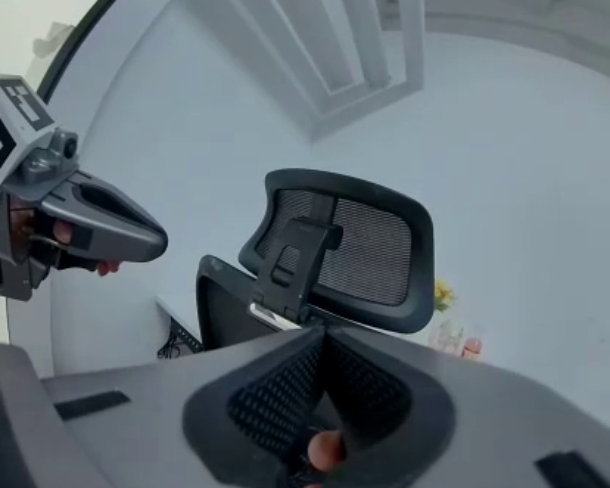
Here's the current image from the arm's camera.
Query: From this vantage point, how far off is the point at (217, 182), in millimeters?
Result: 773 millimeters
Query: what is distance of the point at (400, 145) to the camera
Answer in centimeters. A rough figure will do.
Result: 92 centimeters
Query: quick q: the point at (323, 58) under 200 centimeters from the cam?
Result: Yes
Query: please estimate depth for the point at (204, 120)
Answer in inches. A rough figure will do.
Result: 25 inches
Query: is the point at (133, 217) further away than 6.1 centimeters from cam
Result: Yes
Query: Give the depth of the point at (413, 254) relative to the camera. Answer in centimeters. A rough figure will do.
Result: 27 centimeters
